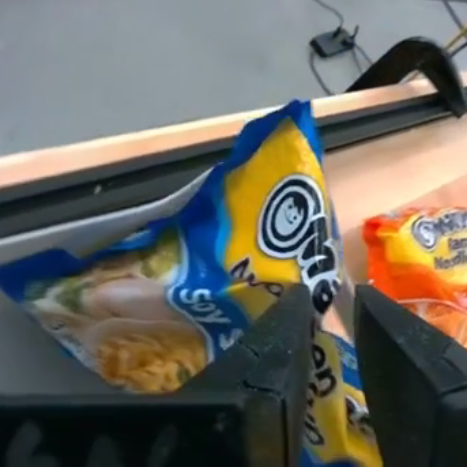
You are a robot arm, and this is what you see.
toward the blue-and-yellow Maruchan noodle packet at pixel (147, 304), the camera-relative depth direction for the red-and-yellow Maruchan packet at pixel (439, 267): closer
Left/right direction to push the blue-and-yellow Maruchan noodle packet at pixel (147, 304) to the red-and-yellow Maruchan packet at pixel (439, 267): right.
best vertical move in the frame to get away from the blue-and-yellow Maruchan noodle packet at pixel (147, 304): up
